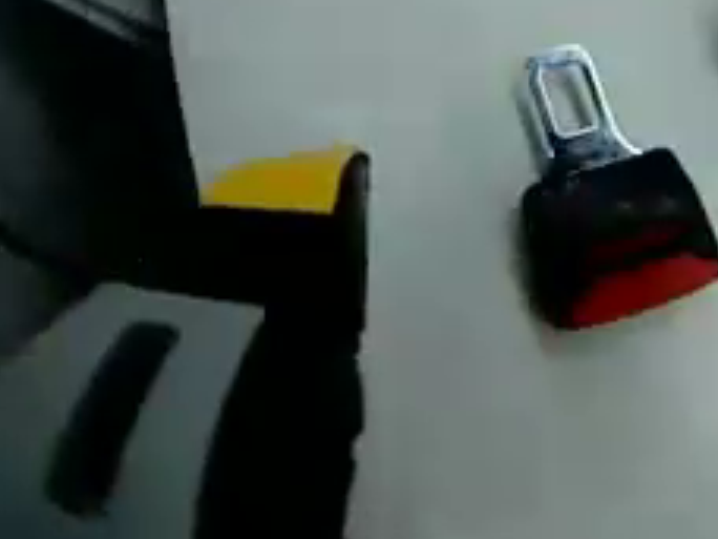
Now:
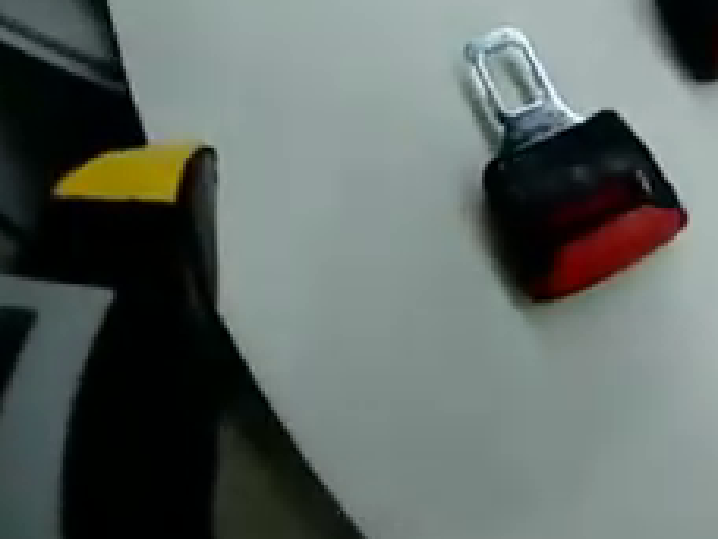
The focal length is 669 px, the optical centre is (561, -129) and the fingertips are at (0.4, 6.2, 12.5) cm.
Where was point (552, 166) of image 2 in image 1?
[598, 197]
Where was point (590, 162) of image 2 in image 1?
[637, 198]
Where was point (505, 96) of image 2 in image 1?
[560, 116]
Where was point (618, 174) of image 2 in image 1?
[664, 215]
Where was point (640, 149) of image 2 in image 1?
[690, 192]
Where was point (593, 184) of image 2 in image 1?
[636, 221]
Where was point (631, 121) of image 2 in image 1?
[685, 162]
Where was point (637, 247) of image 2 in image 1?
[670, 291]
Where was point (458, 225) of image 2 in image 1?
[492, 246]
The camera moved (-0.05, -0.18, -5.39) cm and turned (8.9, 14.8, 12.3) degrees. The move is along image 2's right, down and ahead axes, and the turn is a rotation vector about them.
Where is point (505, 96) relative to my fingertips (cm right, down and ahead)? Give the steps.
In image 1: (560, 116)
Lens distortion: too large to triangulate
Estimated depth ≈ 22.0 cm
Right of the camera ≈ -1.9 cm
Down from the camera ≈ 7.7 cm
From the fingertips = (right, down, depth) - fingertips = (-1.9, 7.7, 22.0) - (0.4, 6.2, 12.5) = (-2.3, 1.5, 9.5) cm
Between the fingers? no
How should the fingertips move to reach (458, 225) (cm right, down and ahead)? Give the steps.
In image 1: (492, 246)
Lens distortion: too large to triangulate
Estimated depth ≈ 18.8 cm
Right of the camera ≈ -3.3 cm
Down from the camera ≈ 11.1 cm
From the fingertips = (right, down, depth) - fingertips = (-3.3, 11.1, 18.8) - (0.4, 6.2, 12.5) = (-3.7, 4.9, 6.3) cm
Between the fingers? no
